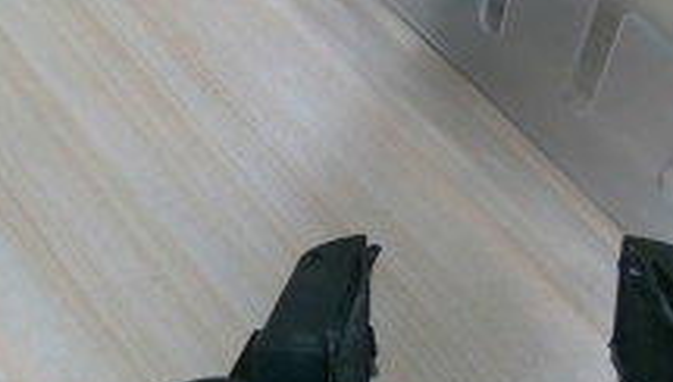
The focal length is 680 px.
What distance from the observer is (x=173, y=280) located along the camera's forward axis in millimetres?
200

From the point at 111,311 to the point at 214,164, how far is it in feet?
0.181

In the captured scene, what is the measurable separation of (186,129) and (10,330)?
7.8cm

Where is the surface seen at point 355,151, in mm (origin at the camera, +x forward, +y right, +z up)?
(226, 7, 13)

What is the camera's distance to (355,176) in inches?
8.71

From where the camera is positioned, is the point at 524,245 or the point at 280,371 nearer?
the point at 280,371

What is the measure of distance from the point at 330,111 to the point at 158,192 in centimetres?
6.2

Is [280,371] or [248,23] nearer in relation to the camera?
[280,371]

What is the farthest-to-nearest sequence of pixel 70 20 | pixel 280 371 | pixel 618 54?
pixel 70 20 > pixel 618 54 > pixel 280 371

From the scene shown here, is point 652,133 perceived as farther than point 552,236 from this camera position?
No

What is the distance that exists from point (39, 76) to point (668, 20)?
0.700 feet

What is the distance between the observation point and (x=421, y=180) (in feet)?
0.725

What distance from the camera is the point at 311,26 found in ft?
0.845

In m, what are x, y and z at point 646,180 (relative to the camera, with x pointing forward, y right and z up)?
(0.197, 0.094, 0.004)

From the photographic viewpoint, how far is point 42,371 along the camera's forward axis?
7.27 inches

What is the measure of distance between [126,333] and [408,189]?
93 mm

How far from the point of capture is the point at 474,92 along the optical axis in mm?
243

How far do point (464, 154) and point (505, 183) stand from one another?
1.7 centimetres

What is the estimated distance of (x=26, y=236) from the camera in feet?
0.678

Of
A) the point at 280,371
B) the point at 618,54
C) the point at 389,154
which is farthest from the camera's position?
the point at 389,154

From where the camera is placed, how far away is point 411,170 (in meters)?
0.223

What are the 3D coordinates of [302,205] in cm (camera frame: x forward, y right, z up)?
(21.5, -1.0, -0.5)

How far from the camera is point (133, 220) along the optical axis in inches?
8.27
